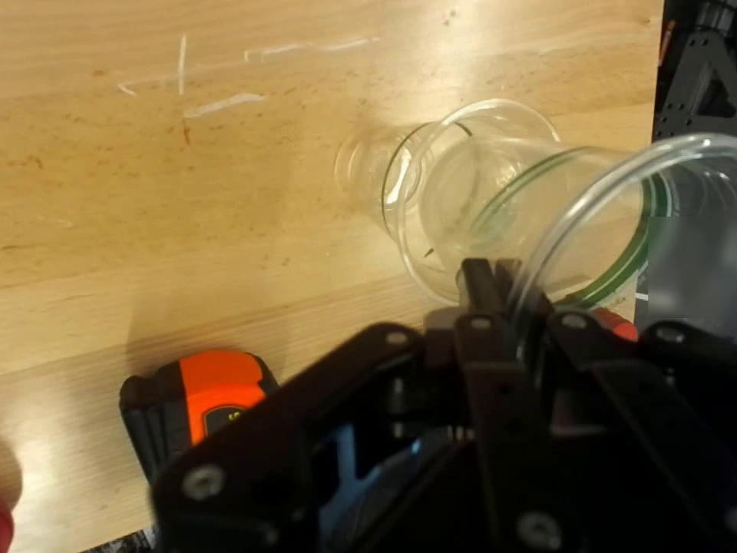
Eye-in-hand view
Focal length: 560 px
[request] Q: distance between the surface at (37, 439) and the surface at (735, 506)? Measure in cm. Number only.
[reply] 35.1
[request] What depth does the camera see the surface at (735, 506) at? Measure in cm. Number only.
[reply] 6.6
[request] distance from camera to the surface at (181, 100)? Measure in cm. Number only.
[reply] 30.6
